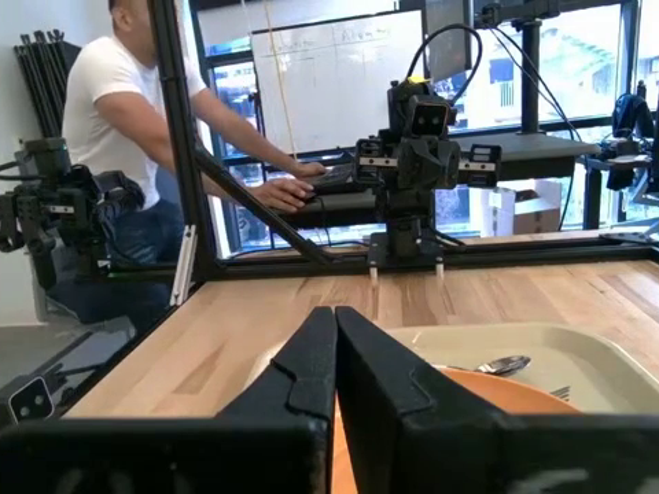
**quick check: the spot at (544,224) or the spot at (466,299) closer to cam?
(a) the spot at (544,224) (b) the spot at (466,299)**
b

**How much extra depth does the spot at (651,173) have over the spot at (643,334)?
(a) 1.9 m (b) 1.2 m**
a

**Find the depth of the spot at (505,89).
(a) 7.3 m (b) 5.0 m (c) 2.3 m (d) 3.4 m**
d

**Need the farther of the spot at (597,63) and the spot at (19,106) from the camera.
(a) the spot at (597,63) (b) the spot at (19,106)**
a

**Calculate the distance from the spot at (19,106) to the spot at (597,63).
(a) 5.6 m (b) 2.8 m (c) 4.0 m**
c

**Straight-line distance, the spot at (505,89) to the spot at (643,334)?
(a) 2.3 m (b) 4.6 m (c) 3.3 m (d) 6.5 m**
c

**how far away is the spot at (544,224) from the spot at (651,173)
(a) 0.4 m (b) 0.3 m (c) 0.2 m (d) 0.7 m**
d

